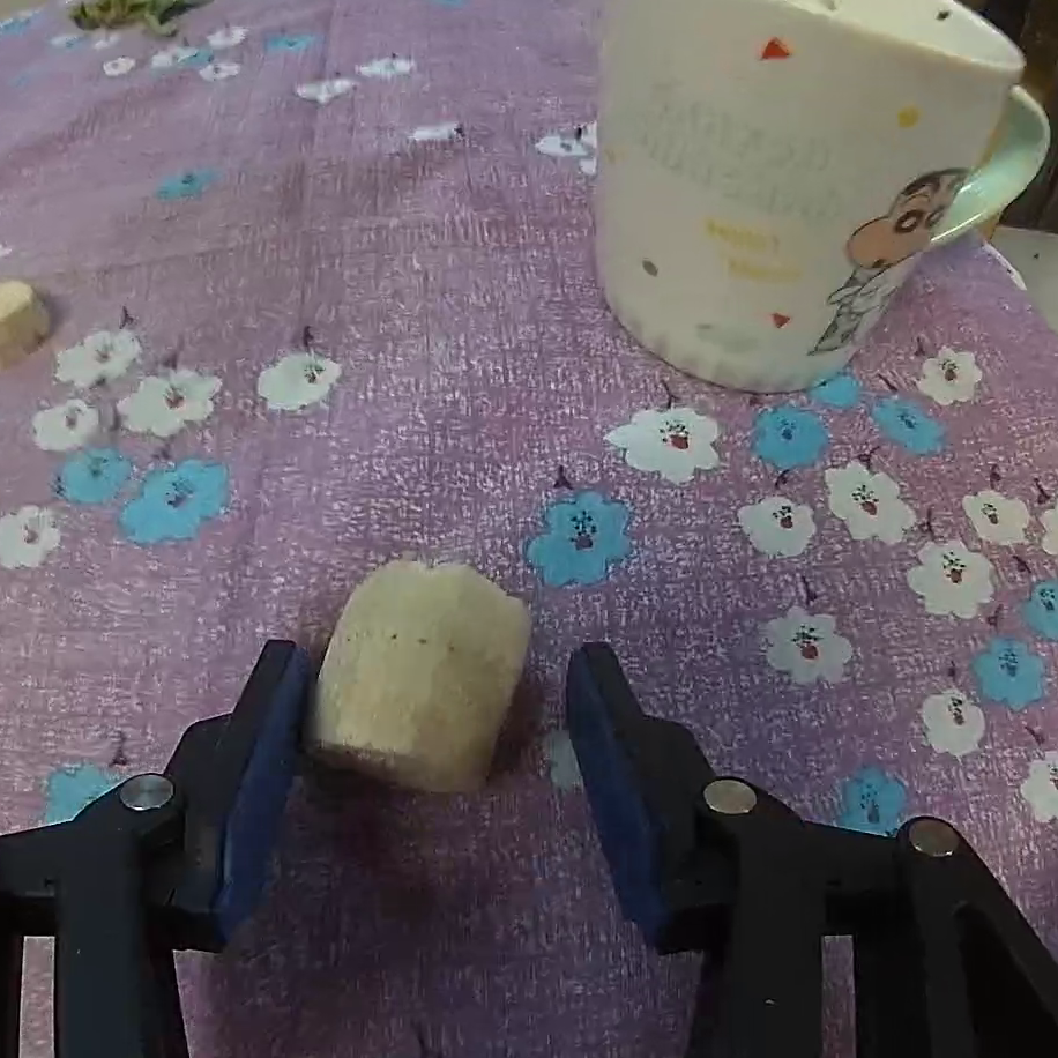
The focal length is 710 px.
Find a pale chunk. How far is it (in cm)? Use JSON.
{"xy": [419, 687], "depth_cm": 10.3}
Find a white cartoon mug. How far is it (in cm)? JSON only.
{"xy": [783, 156], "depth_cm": 11.0}
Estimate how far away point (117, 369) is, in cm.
18.3
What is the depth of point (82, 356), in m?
0.19
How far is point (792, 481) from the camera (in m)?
0.15
